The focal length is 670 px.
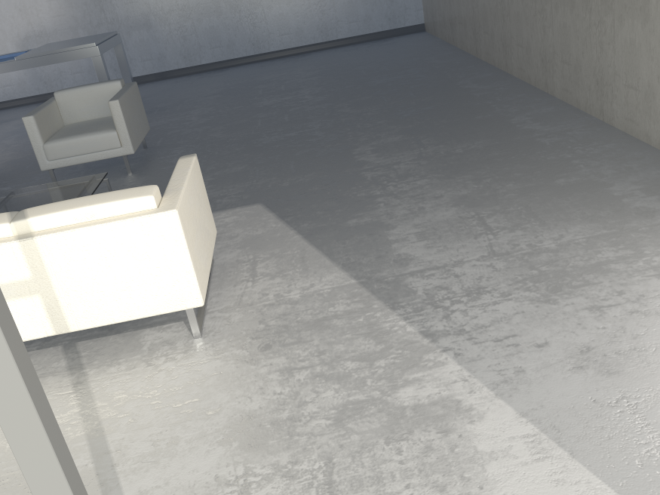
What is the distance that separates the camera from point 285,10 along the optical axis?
30.9 feet

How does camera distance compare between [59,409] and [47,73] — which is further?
[47,73]

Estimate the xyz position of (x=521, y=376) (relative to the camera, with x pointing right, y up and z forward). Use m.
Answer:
(0.65, -0.44, 2.26)

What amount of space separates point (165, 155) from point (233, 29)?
4.37 metres

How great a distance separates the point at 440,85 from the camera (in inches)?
251

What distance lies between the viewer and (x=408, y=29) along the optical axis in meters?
9.67

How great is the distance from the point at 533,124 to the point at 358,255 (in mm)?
2158

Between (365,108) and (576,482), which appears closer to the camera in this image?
(576,482)

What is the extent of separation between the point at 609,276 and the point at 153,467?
1.90 meters

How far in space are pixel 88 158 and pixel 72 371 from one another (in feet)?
9.57

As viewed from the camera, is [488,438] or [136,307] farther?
[136,307]

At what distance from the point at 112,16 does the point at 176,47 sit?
36.9 inches

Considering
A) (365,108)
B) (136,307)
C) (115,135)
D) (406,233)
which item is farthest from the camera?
(365,108)

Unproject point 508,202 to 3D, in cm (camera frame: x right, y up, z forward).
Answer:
(96, 24, 360)

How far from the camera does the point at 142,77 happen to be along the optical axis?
964 centimetres

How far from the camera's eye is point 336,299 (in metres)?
2.97

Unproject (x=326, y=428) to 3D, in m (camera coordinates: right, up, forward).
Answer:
(-0.01, -0.59, 2.21)

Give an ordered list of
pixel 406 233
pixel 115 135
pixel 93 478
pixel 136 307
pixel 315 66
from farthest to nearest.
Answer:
1. pixel 315 66
2. pixel 115 135
3. pixel 406 233
4. pixel 136 307
5. pixel 93 478

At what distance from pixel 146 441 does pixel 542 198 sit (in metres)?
2.35

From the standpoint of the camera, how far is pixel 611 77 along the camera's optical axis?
4.32 m

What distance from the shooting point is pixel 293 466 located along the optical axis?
2.07m

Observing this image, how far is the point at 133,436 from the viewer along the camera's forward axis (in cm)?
235

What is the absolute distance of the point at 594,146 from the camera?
4.15m
